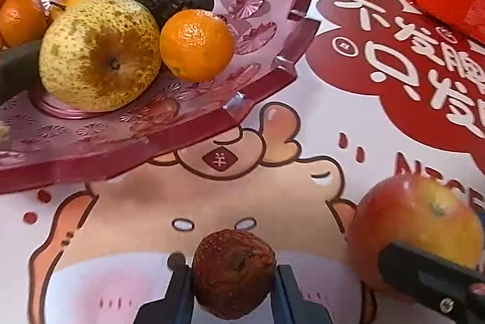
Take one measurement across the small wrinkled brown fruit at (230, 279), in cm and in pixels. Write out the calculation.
Real size ≈ 3.2 cm
Edges: (222, 318), (241, 231)
Size in pixels = sqrt((241 - 222)^2 + (318 - 231)^2) = 89 px
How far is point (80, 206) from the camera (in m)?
0.17
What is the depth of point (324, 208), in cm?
18.5
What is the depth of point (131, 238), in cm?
16.2
